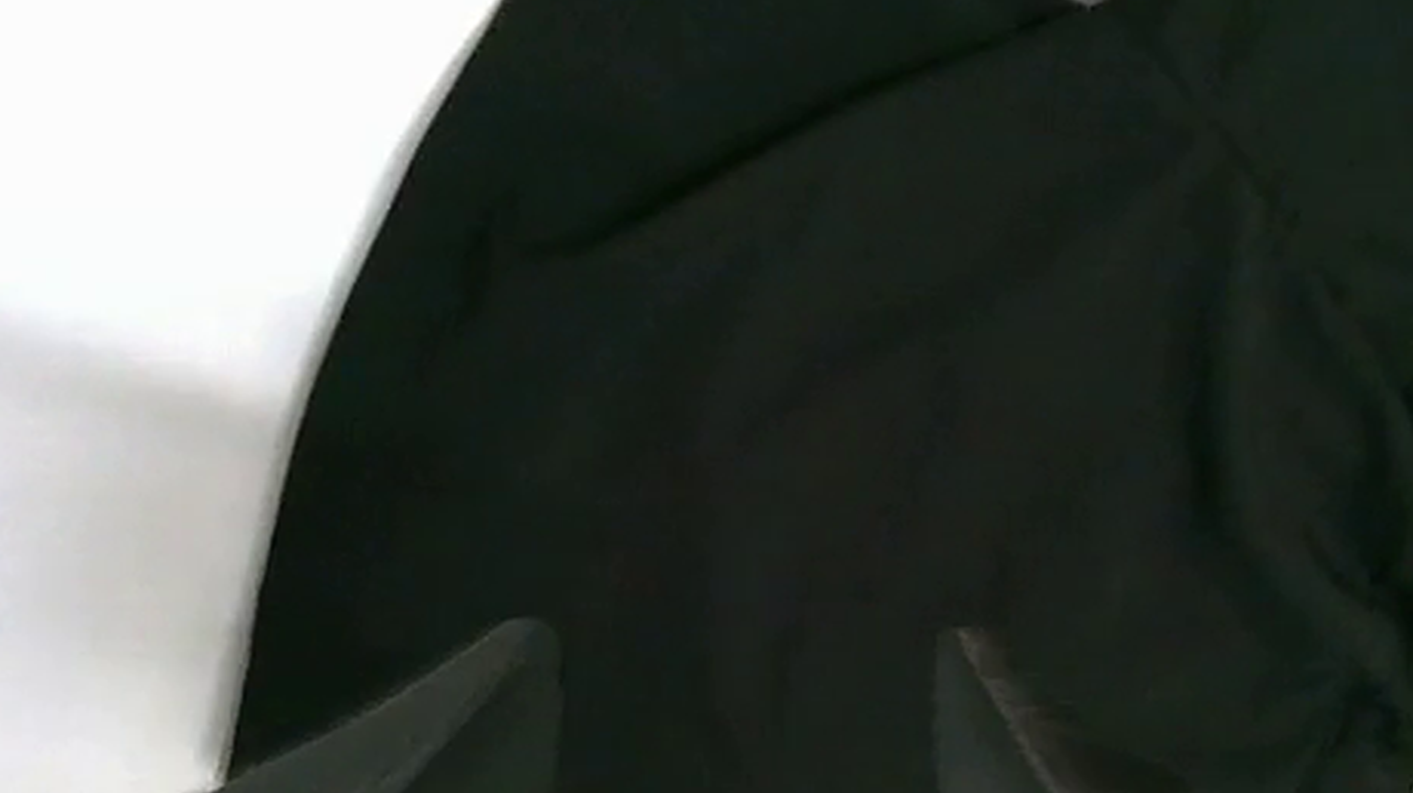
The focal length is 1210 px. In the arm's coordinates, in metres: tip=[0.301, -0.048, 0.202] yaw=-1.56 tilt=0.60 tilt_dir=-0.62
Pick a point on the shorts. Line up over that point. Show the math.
Shorts: at (1055, 355)
Going straight down, the gripper lands at: (496, 308)
Error right in the image ≈ 0.163 m
Error up in the image ≈ -0.026 m
Image right, in the arm's axes = (cos(yaw), sin(yaw)) = (cos(-1.56), sin(-1.56)) = (0.011, -1.000)
Image up, in the arm's axes = (-sin(yaw), cos(yaw)) = (1.000, 0.011)
Move = error right × image right + error up × image up = 0.163 × (0.011, -1.000) + (-0.026) × (1.000, 0.011) = (-0.024, -0.163) m
Target = tip + move = (0.301, -0.048) + (-0.024, -0.163) = (0.277, -0.211) m
Distance to move = √((-0.024)² + (-0.163)²) = 0.165 m
Lined up before moving (within 0.02 m)? 0.165 ≥ 0.02, so no
